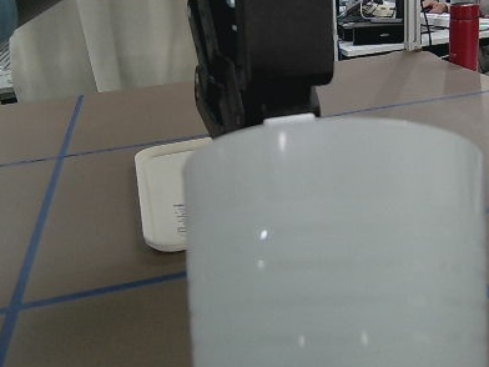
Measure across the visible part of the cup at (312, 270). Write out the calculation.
True size ≈ 7.8 cm
Edges: (188, 270), (484, 270)
Apparent size = 484 - 188 = 296 px
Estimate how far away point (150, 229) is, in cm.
62.8
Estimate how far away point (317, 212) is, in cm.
13.6
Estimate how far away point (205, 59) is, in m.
0.25
